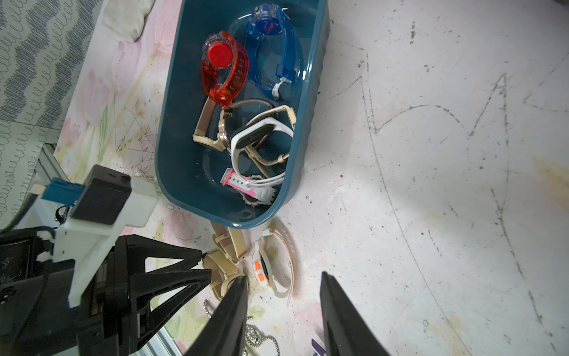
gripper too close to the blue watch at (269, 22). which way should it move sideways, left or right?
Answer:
right
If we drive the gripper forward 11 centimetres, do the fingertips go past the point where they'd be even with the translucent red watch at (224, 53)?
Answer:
nope
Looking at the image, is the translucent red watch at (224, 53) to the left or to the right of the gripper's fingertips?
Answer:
left
